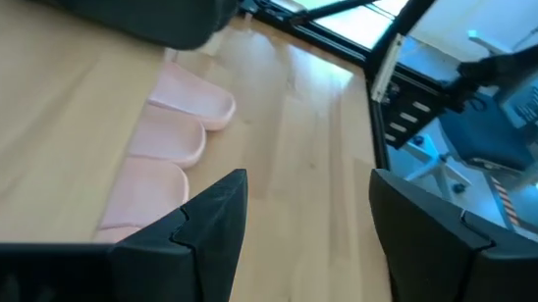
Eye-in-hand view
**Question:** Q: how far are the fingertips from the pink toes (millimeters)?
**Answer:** 337

